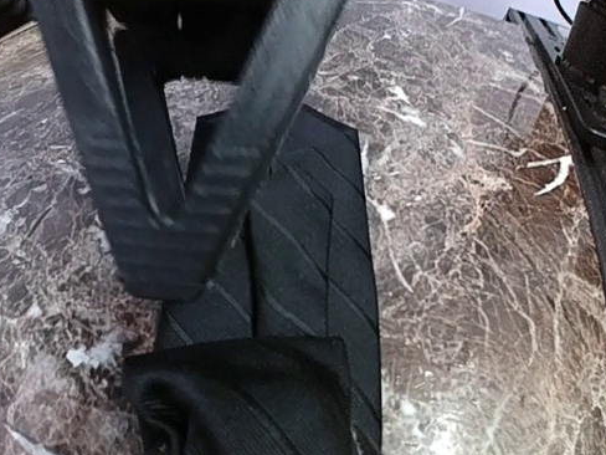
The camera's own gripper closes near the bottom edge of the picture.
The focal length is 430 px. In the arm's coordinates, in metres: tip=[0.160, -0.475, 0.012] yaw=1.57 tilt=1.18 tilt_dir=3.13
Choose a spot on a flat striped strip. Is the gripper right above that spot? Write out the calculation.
Flat striped strip: pixel (322, 244)
Spot straight below the gripper: (264, 447)
Gap right in the image ~ 0.021 m
Gap up in the image ~ 0.070 m
Image right, in the arm's axes = (cos(yaw), sin(yaw)) = (cos(1.57), sin(1.57)) = (0.001, 1.000)
Image up, in the arm's axes = (-sin(yaw), cos(yaw)) = (-1.000, 0.001)
Move = gap right * image right + gap up * image up = 0.021 * (0.001, 1.000) + 0.070 * (-1.000, 0.001) = (-0.070, 0.021) m
Goal = tip + move = (0.160, -0.475) + (-0.070, 0.021) = (0.090, -0.454) m
Distance to move = sqrt((-0.070)**2 + 0.021**2) = 0.073 m
Lined up (within 0.02 m)? 0.073 >= 0.02, so no
